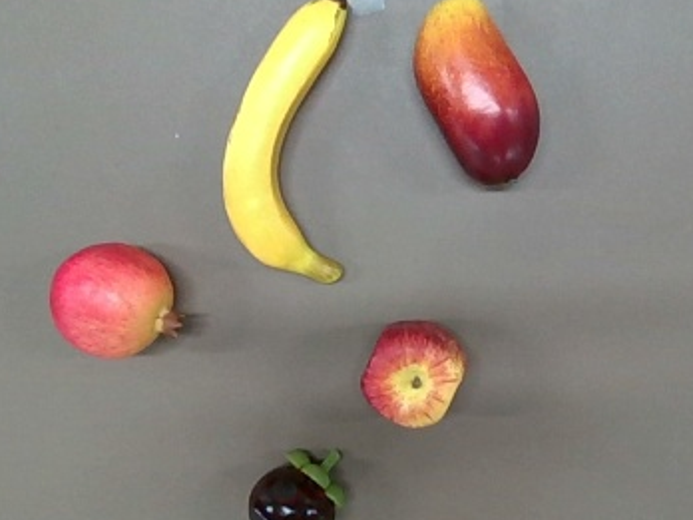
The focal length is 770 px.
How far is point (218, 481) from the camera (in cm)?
58.1
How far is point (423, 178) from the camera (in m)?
0.535
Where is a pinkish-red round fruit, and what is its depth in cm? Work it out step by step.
Location: (110, 299)
Endpoints: (53, 315), (171, 285)
Apparent size = √((171 - 53)² + (315 - 285)²) = 122 px
Actual size ≈ 7.6 cm
Distance from the camera = focal length · actual size / apparent size = 770 · 7.6 / 122 = 48.0 cm
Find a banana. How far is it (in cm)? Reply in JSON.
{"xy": [301, 50], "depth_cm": 49.2}
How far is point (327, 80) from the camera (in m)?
0.525
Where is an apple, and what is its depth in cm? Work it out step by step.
Location: (413, 375)
Endpoints: (392, 419), (435, 323)
Apparent size = √((435 - 392)² + (419 - 323)²) = 105 px
Actual size ≈ 6.9 cm
Distance from the camera = focal length · actual size / apparent size = 770 · 6.9 / 105 = 50.6 cm
